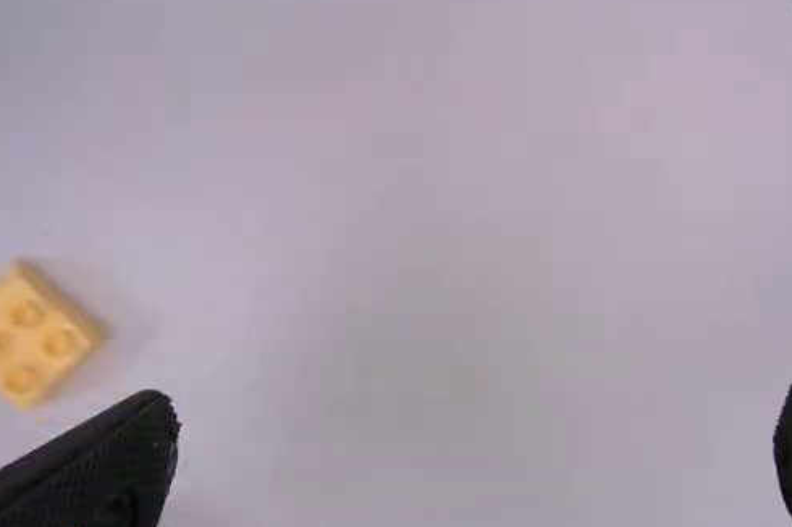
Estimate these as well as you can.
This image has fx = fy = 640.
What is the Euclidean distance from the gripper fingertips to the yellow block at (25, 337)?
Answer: 8.2 inches
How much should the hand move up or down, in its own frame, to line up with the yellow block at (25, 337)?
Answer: down: 2.9 inches
